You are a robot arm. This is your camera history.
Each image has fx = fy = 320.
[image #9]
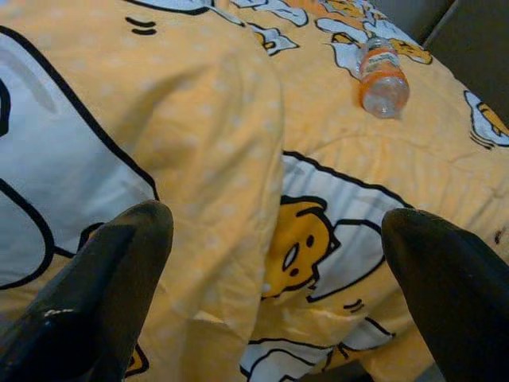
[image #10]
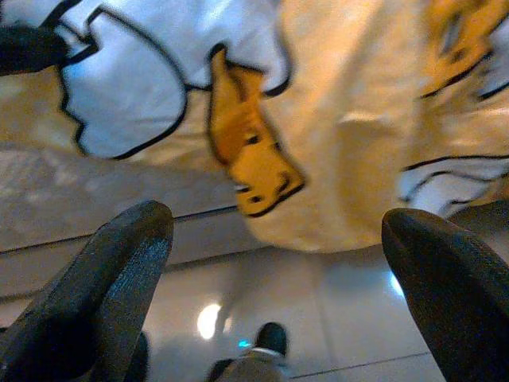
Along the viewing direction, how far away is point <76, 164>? ~0.326 meters
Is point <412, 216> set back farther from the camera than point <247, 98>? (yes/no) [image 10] no
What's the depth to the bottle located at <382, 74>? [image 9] ~0.402 meters
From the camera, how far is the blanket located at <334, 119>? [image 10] ~0.232 meters
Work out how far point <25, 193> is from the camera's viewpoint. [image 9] ~0.228 meters
